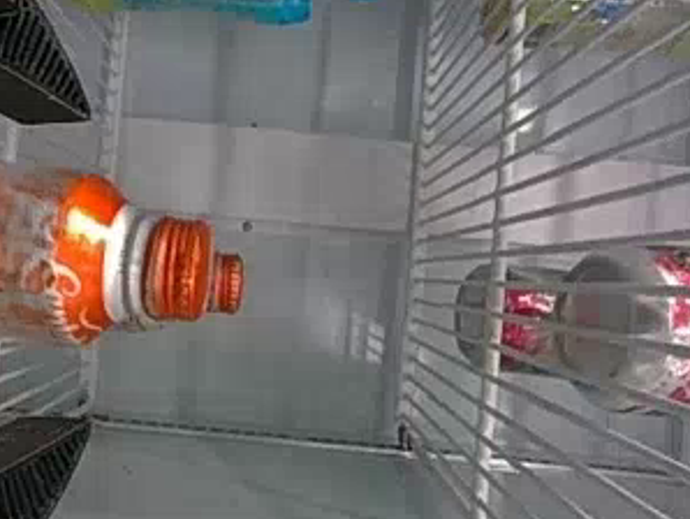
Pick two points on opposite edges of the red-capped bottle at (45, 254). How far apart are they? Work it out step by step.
Actual size ≈ 5.9 cm
Opposite edges: (38, 340), (53, 169)
Size in the image = √((53 - 38)² + (340 - 169)²) = 172 px
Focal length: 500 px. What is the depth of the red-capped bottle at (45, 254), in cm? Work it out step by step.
Distance from the camera = focal length · actual size / size in the image = 500 · 5.9 / 172 = 17.2 cm
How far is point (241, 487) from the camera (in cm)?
34.0
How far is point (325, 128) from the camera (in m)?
0.48
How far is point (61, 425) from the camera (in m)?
0.18
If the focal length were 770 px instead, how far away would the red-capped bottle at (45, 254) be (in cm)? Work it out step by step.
Distance from the camera = focal length · actual size / size in the image = 770 · 5.9 / 172 = 26.4 cm
